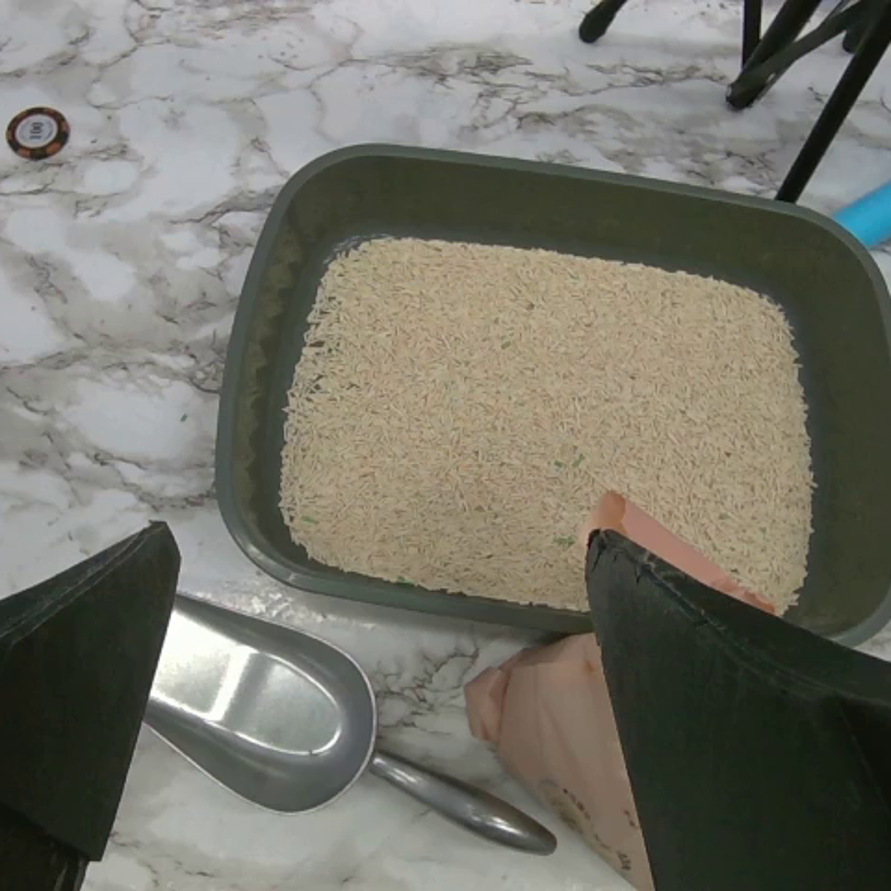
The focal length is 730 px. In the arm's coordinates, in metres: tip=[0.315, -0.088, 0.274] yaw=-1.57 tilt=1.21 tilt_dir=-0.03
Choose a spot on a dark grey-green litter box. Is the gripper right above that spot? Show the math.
Dark grey-green litter box: at (357, 193)
Spot straight below the gripper: (365, 644)
Offset right in the picture ≈ -0.009 m
Offset up in the picture ≈ 0.257 m
Picture right, in the arm's axes = (cos(yaw), sin(yaw)) = (cos(-1.57), sin(-1.57)) = (0.001, -1.000)
Picture up, in the arm's axes = (-sin(yaw), cos(yaw)) = (1.000, 0.001)
Move = offset right × picture right + offset up × picture up = -0.009 × (0.001, -1.000) + 0.257 × (1.000, 0.001) = (0.257, 0.009) m
Goal = tip + move = (0.315, -0.088) + (0.257, 0.009) = (0.572, -0.079) m
Length of the move = √(0.257² + 0.009²) = 0.257 m
Lined up (within 0.02 m)? 0.257 ≥ 0.02, so no
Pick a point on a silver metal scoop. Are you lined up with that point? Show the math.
Silver metal scoop: at (253, 697)
Spot straight below the gripper: (365, 644)
Offset right in the picture ≈ -0.058 m
Offset up in the picture ≈ -0.027 m
Picture right, in the arm's axes = (cos(yaw), sin(yaw)) = (cos(-1.57), sin(-1.57)) = (0.001, -1.000)
Picture up, in the arm's axes = (-sin(yaw), cos(yaw)) = (1.000, 0.001)
Move = offset right × picture right + offset up × picture up = -0.058 × (0.001, -1.000) + (-0.027) × (1.000, 0.001) = (-0.027, 0.058) m
Goal = tip + move = (0.315, -0.088) + (-0.027, 0.058) = (0.288, -0.030) m
Length of the move = √((-0.027)² + 0.058²) = 0.064 m
Lined up (within 0.02 m)? 0.064 ≥ 0.02, so no
